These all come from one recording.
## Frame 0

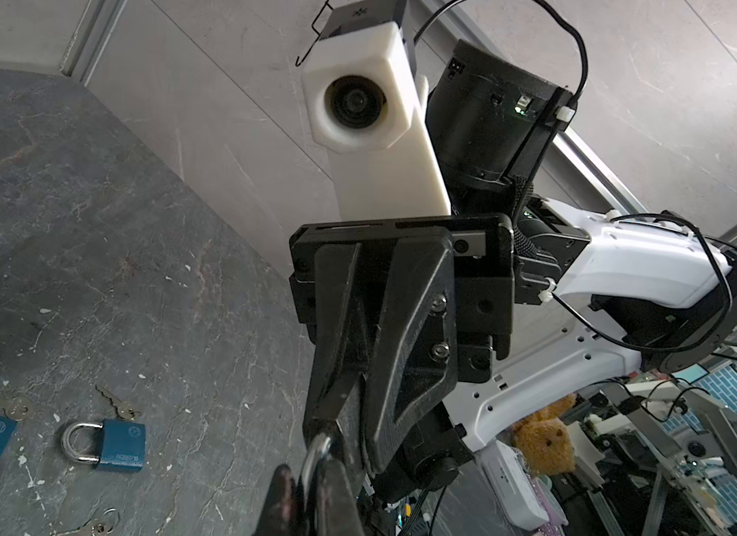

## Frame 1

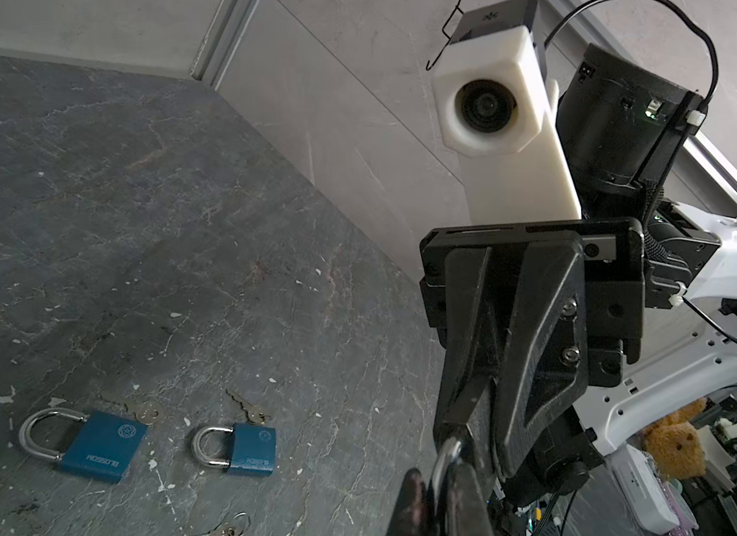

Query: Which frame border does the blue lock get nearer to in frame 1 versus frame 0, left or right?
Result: right
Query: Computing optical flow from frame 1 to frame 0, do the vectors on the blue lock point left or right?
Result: left
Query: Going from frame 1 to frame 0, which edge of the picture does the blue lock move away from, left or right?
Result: right
